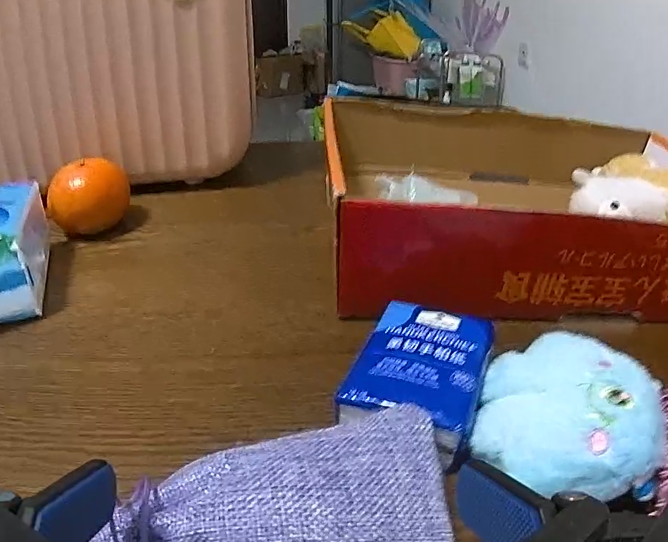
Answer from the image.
> Estimate the distance from the camera to the blue packet seen at (x=416, y=366). In cm, please.
21.7
> How much distance separates the camera from the blue plush toy seen at (x=570, y=412) (cm)?
18.2
> Out of the spot at (x=260, y=270) and the wooden table seen at (x=162, y=355), which one is the farther away?
spot at (x=260, y=270)
> Straight-line distance, the purple drawstring pouch seen at (x=305, y=513) to the blue plush toy seen at (x=570, y=412) (cm)?
10.8
